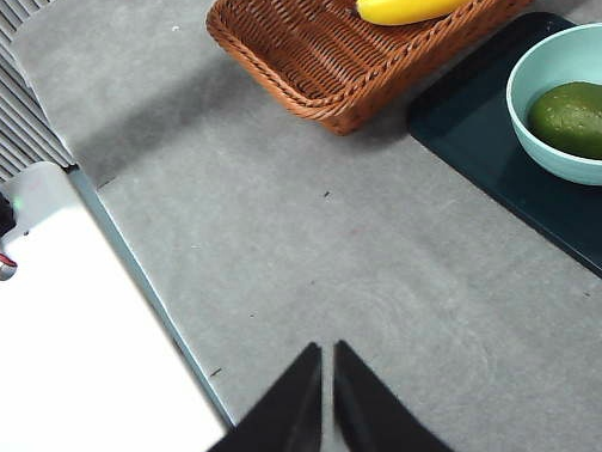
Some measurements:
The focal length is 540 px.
Distance of the point at (x=128, y=4) from the lens? [millimeters] Leave out the unit.
650

Does the point at (x=231, y=102) lie beyond 400 mm of the camera? Yes or no?
Yes.

dist the point at (x=231, y=102) to the point at (x=200, y=206)? [millimeters] Leave out the unit.
116

